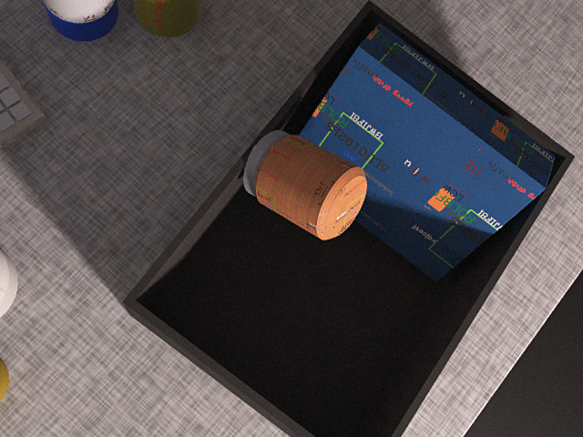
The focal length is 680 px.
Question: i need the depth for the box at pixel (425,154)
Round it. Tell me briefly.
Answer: The depth at the box at pixel (425,154) is 0.63 m.

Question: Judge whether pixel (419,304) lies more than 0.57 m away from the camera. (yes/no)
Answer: Yes

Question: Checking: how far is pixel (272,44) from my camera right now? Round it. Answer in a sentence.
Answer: As far as I can tell, pixel (272,44) is 0.78 m from the camera.

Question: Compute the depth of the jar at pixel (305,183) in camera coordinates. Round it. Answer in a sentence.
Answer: The camera's distance to the jar at pixel (305,183) comes out to 0.58 m.

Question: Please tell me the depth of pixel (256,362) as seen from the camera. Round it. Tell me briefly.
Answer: Pixel (256,362) has a depth from the camera of 0.69 m.

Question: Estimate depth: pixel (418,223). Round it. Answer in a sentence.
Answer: From where the picture was taken, pixel (418,223) is about 0.68 m away.

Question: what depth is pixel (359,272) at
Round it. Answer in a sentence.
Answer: In this image, the depth of pixel (359,272) is roughly 0.73 m.

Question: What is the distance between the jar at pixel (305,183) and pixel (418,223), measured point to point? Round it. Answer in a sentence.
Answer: The distance separating the jar at pixel (305,183) and pixel (418,223) is roughly 0.16 m.

